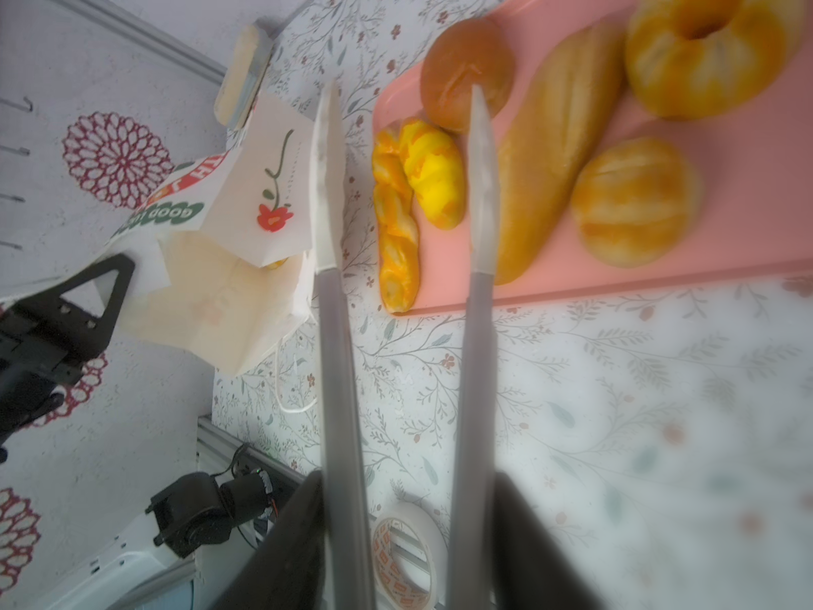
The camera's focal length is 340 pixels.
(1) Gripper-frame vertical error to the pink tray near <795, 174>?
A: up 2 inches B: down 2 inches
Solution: A: up 2 inches
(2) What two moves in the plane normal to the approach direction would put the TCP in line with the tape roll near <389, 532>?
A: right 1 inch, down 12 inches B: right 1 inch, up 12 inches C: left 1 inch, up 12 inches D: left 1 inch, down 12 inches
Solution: D: left 1 inch, down 12 inches
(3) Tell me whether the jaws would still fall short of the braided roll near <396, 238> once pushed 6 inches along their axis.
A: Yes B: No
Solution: A: Yes
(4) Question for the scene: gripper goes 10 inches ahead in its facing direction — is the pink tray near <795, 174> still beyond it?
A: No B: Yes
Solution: A: No
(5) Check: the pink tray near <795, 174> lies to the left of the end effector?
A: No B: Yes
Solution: A: No
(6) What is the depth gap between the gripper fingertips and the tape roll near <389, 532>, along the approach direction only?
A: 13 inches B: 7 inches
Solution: B: 7 inches
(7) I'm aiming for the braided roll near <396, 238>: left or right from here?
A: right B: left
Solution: B: left
